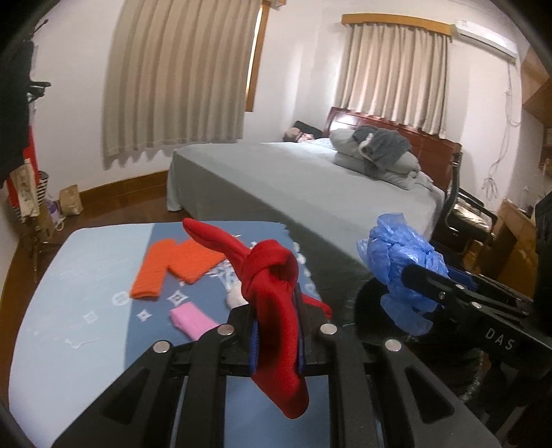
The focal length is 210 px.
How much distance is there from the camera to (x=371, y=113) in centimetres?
208.9

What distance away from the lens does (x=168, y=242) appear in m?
0.364

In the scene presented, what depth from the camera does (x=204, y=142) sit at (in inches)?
78.20

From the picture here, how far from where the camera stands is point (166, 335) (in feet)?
0.800

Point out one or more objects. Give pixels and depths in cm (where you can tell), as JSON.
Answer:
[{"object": "pink roll", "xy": [191, 320], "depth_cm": 25.4}, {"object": "orange cloth", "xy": [176, 265], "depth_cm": 33.9}, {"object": "knotted red cloth", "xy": [276, 296], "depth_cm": 8.5}, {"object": "table", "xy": [79, 275]}]

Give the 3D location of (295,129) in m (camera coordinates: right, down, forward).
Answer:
(0.273, -1.491, 2.711)

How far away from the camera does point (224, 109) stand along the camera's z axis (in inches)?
76.48

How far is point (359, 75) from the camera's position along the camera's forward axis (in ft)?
6.421

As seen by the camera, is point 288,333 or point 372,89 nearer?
point 288,333

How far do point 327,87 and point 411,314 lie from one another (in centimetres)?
321.2

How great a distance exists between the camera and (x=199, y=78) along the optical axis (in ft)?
5.119

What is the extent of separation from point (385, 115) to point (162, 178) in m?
2.606

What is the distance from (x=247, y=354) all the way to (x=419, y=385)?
62 millimetres

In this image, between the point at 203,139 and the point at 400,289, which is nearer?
the point at 400,289

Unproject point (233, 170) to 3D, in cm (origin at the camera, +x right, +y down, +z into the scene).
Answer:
(-22.4, -33.5, 105.7)

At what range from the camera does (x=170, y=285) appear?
320mm

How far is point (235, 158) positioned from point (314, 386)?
4.246ft
